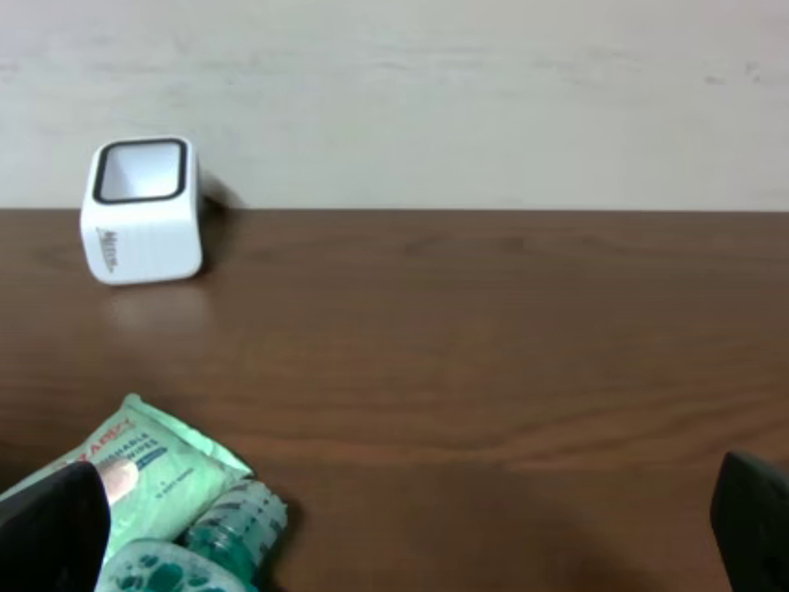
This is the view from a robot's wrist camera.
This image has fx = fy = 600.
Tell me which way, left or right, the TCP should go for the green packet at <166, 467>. left
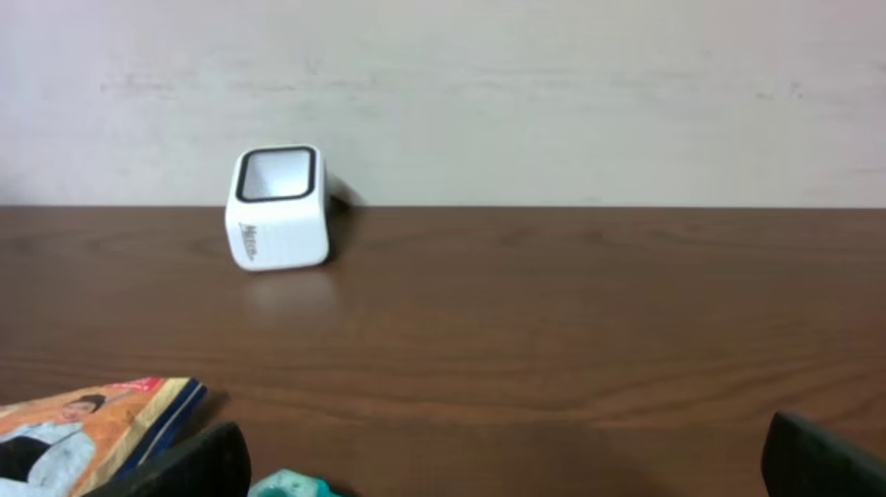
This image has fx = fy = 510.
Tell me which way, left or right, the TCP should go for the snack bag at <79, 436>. left
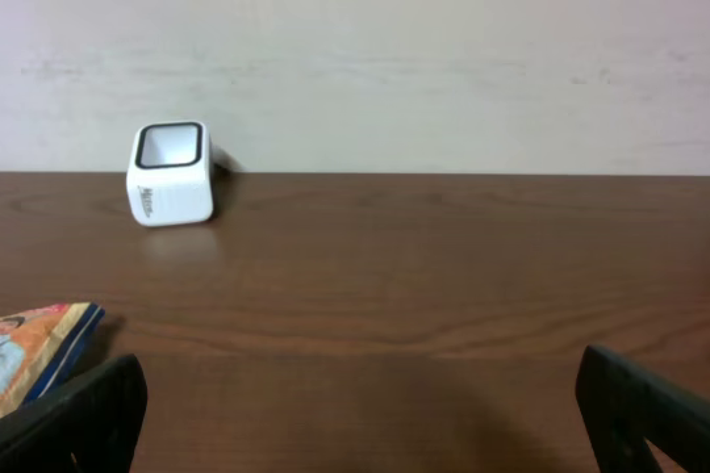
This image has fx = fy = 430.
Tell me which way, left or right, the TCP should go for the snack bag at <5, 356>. left
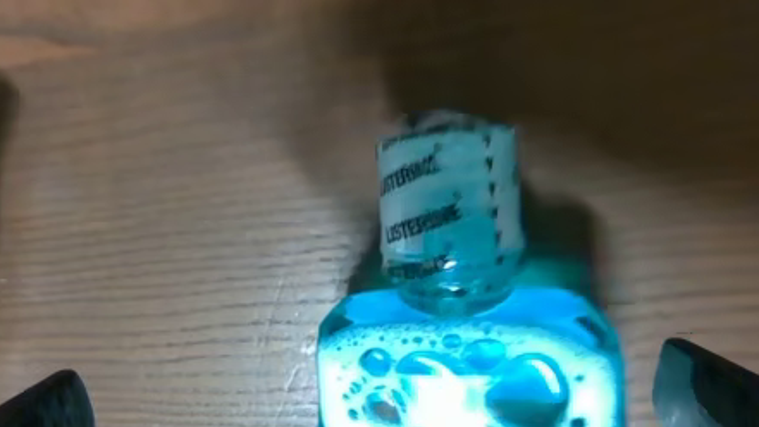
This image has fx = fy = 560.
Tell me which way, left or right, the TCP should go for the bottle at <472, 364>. right
